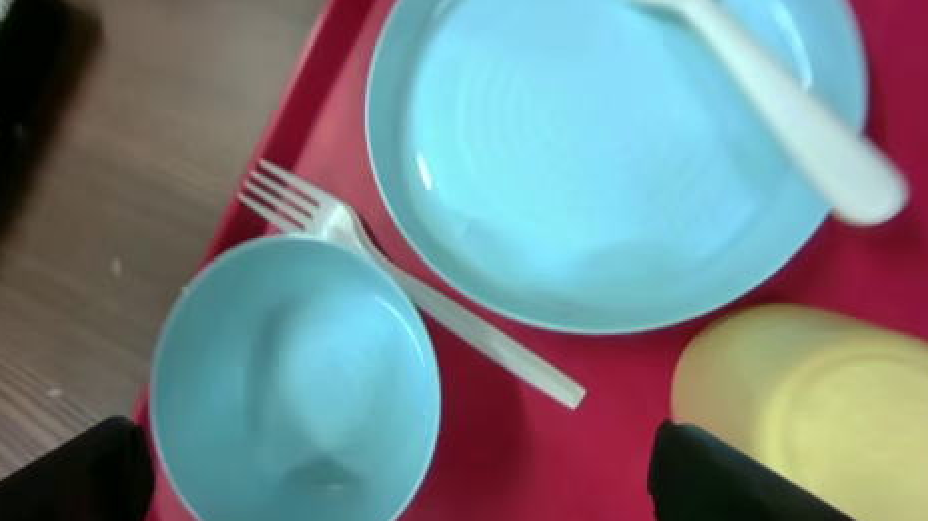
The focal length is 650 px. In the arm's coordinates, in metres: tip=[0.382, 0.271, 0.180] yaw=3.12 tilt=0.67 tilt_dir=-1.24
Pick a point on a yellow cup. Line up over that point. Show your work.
Yellow cup: pixel (832, 395)
Going straight down, the gripper lands at: (519, 382)
Gap right in the picture ≈ 0.087 m
Gap up in the picture ≈ 0.003 m
Picture right, in the arm's axes = (cos(yaw), sin(yaw)) = (cos(3.12), sin(3.12)) = (-1.000, 0.022)
Picture up, in the arm's axes = (-sin(yaw), cos(yaw)) = (-0.022, -1.000)
Move = gap right × picture right + gap up × picture up = 0.087 × (-1.000, 0.022) + 0.003 × (-0.022, -1.000) = (-0.087, -0.001) m
Goal = tip + move = (0.382, 0.271) + (-0.087, -0.001) = (0.295, 0.270) m
Distance to move = √((-0.087)² + (-0.001)²) = 0.087 m
Lined up already (within 0.02 m)? 0.087 ≥ 0.02, so no
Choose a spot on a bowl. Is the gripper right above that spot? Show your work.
Bowl: pixel (297, 395)
Going straight down, the gripper lands at: (519, 382)
Gap right in the picture ≈ -0.097 m
Gap up in the picture ≈ -0.007 m
Picture right, in the arm's axes = (cos(yaw), sin(yaw)) = (cos(3.12), sin(3.12)) = (-1.000, 0.022)
Picture up, in the arm's axes = (-sin(yaw), cos(yaw)) = (-0.022, -1.000)
Move = gap right × picture right + gap up × picture up = -0.097 × (-1.000, 0.022) + (-0.007) × (-0.022, -1.000) = (0.097, 0.005) m
Goal = tip + move = (0.382, 0.271) + (0.097, 0.005) = (0.479, 0.276) m
Distance to move = √(0.097² + 0.005²) = 0.097 m
Lined up (within 0.02 m)? 0.097 ≥ 0.02, so no
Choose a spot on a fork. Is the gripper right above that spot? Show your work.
Fork: pixel (293, 205)
Going straight down, the gripper lands at: (519, 382)
Gap right in the picture ≈ -0.102 m
Gap up in the picture ≈ 0.080 m
Picture right, in the arm's axes = (cos(yaw), sin(yaw)) = (cos(3.12), sin(3.12)) = (-1.000, 0.022)
Picture up, in the arm's axes = (-sin(yaw), cos(yaw)) = (-0.022, -1.000)
Move = gap right × picture right + gap up × picture up = -0.102 × (-1.000, 0.022) + 0.080 × (-0.022, -1.000) = (0.100, -0.082) m
Goal = tip + move = (0.382, 0.271) + (0.100, -0.082) = (0.482, 0.189) m
Distance to move = √(0.100² + (-0.082)²) = 0.129 m
Lined up (within 0.02 m)? 0.129 ≥ 0.02, so no
